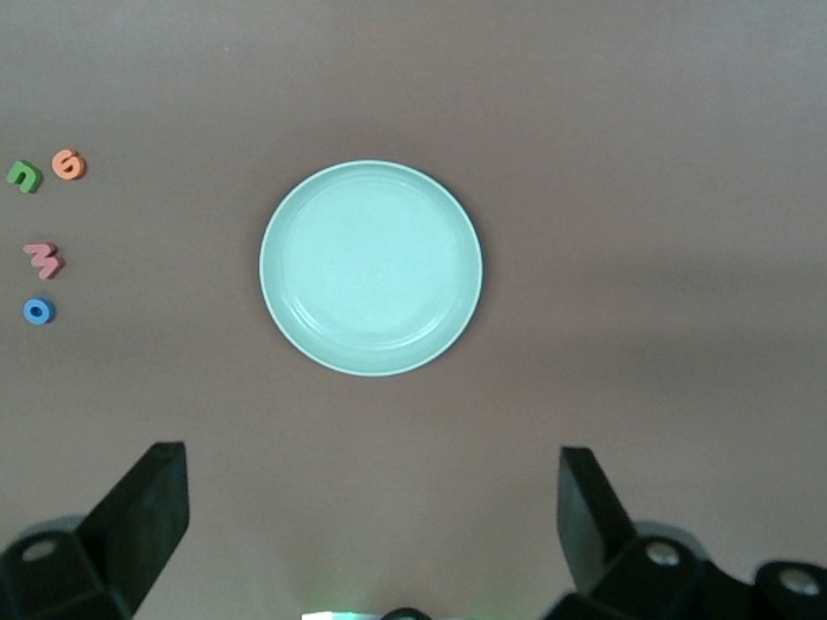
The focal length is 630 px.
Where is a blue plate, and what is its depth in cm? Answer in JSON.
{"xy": [371, 253], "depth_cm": 58.0}
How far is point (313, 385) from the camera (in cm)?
61.5
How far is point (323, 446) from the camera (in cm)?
62.8
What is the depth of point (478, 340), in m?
0.602
